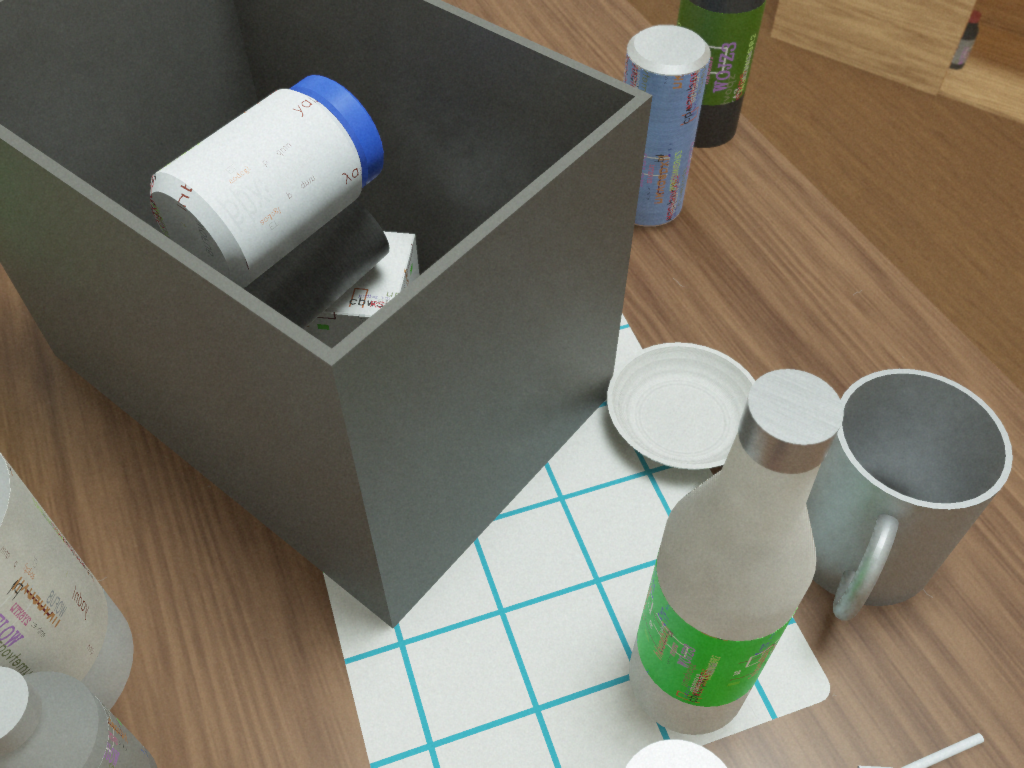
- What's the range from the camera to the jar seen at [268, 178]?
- 16.3 in
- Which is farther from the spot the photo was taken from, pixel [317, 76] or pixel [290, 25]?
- pixel [290, 25]
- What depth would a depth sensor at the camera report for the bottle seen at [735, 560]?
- 13.5 in
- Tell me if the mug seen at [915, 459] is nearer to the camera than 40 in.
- yep
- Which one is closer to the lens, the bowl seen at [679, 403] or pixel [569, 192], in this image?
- pixel [569, 192]
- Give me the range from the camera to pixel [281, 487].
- 18.3 in
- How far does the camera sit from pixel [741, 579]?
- 13.7 in
